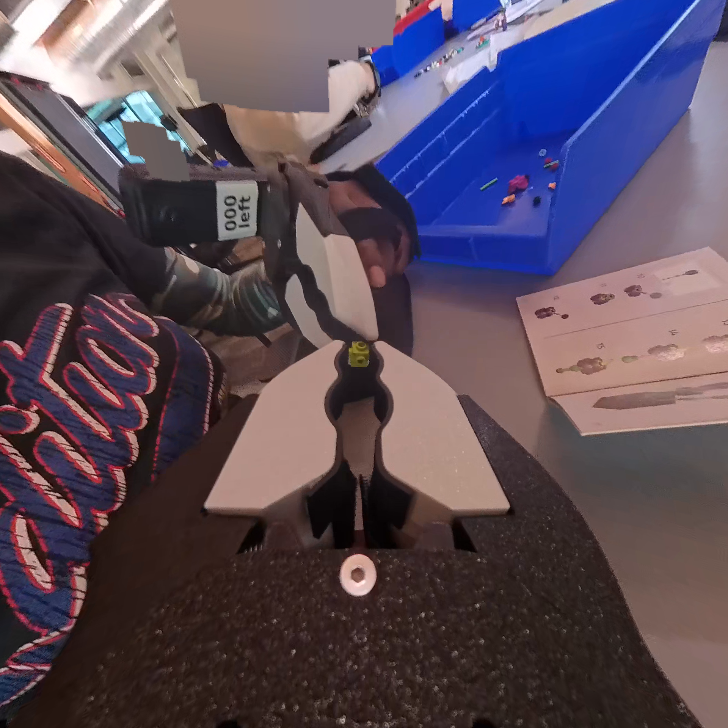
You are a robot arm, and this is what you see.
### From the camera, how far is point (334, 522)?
about 19.4 centimetres

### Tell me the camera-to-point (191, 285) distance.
about 38.1 centimetres

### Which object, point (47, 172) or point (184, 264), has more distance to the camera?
point (47, 172)

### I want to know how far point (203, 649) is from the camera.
about 4.2 centimetres

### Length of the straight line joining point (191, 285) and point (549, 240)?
about 38.5 centimetres

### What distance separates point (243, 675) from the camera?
about 4.0 centimetres

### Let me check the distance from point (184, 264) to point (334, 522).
about 35.5 centimetres

